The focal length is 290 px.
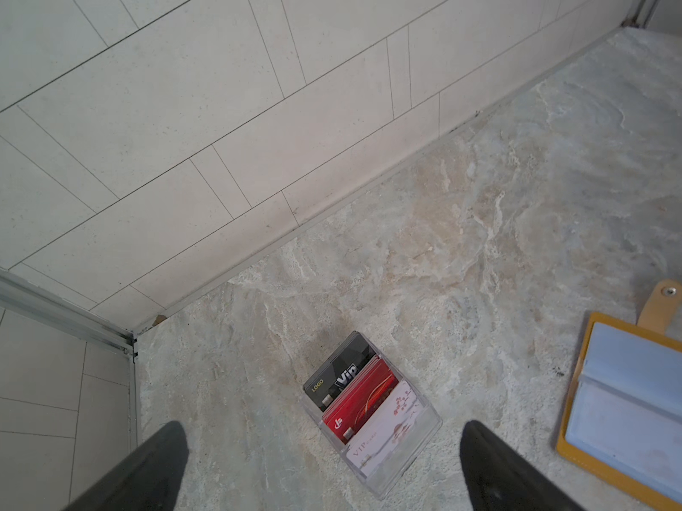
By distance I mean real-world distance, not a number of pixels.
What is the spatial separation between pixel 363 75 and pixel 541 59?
1.359 ft

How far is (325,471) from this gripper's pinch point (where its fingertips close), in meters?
0.292

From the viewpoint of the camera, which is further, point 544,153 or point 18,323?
point 544,153

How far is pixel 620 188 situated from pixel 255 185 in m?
0.544

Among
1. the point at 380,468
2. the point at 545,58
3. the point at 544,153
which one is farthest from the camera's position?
the point at 545,58

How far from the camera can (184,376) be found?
0.431 metres

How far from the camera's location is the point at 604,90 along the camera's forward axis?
55.2cm

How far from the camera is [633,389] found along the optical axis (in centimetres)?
30.1

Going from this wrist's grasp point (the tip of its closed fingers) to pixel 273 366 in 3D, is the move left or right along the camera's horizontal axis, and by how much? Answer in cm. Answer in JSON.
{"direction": "left", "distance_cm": 9.4}

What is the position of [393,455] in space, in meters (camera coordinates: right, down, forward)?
(0.058, 0.209, 0.311)

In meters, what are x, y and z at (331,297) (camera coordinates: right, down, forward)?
(-0.018, 0.063, 0.449)

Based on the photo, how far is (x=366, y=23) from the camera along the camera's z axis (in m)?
0.422

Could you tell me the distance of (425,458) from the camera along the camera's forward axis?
0.308 m

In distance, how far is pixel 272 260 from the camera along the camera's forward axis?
1.708 feet

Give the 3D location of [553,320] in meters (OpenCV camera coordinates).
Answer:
(0.256, 0.075, 0.361)

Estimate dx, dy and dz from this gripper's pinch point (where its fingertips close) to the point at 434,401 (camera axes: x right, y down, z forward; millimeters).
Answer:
(117, 107, 247)

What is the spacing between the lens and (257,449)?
0.348 metres

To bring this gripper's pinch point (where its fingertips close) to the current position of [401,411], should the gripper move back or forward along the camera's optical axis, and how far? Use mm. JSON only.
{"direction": "forward", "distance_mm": 217}

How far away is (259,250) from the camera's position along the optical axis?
1.870 ft

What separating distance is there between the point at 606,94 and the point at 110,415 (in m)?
0.989

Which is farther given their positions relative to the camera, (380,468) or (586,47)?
(586,47)

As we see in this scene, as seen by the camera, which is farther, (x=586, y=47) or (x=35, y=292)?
(x=586, y=47)

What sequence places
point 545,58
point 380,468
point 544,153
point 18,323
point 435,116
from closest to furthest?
point 380,468 < point 18,323 < point 544,153 < point 435,116 < point 545,58

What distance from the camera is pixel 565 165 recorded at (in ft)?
1.587

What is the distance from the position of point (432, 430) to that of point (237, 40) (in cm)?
49.4

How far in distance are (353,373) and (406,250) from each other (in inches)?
8.39

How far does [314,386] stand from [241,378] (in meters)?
0.159
